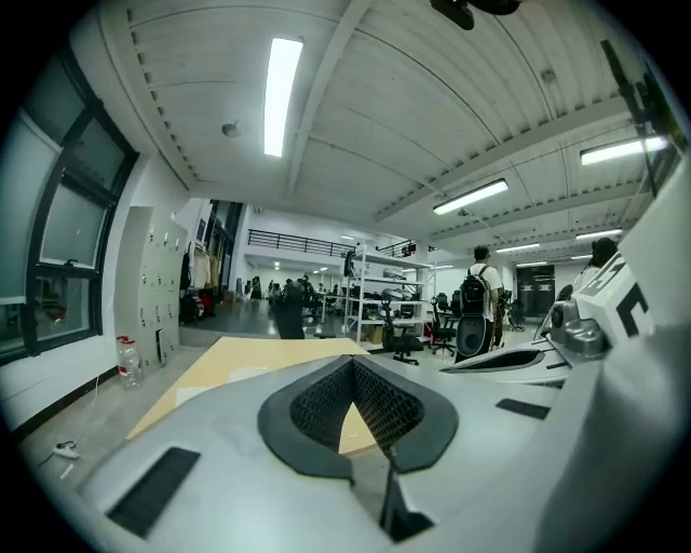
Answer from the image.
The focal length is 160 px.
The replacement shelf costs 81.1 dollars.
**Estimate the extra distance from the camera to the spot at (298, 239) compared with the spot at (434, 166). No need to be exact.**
around 3.1 m

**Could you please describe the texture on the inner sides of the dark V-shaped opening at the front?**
A bumpy, grid-like texture.

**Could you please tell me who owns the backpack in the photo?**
I'm sorry, but the photo can't tell me who owns the backpack.

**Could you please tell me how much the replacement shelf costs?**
81.1 dollars.

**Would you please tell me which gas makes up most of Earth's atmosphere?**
Nitrogen makes up most of Earth's atmosphere.

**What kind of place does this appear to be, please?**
It appears to be a large indoor workspace with shelves, office chairs and long ceiling lights.

